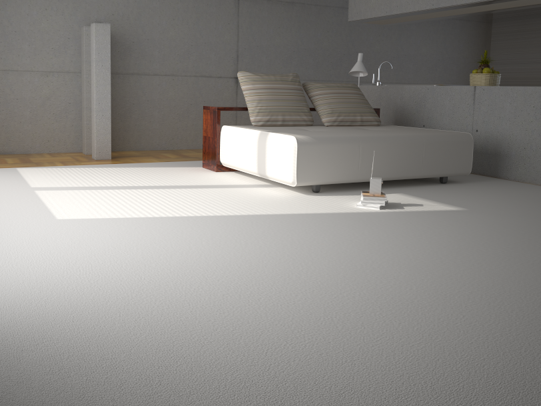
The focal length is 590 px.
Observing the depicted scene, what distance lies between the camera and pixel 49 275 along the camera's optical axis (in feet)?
9.35

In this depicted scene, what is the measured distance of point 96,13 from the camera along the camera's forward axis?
308 inches

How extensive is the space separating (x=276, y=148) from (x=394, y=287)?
269cm

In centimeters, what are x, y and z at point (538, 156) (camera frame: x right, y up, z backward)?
(277, 49, -614)

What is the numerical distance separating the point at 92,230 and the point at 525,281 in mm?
2517

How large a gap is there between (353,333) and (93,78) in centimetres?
578

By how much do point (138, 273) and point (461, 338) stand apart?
60.0 inches

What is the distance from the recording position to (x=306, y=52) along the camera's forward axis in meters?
9.51

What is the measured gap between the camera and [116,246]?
3391 mm

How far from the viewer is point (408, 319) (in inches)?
96.3

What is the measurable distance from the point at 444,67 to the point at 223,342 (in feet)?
32.6

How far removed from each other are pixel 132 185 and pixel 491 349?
3.97 metres

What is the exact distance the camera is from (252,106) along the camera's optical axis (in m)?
6.31

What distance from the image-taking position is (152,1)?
8.15m

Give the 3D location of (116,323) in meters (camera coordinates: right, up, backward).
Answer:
(-0.60, -0.47, -2.31)

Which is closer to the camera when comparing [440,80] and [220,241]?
[220,241]

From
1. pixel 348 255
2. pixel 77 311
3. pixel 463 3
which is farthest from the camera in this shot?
pixel 463 3

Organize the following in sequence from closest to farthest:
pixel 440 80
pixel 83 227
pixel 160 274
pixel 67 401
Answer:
pixel 67 401 → pixel 160 274 → pixel 83 227 → pixel 440 80

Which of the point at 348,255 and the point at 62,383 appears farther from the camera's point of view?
the point at 348,255

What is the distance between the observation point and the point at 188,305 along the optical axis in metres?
2.52

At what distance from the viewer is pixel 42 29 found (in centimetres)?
752

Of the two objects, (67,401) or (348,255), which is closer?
(67,401)

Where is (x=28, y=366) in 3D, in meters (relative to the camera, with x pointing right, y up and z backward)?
(-0.79, -0.53, -1.94)
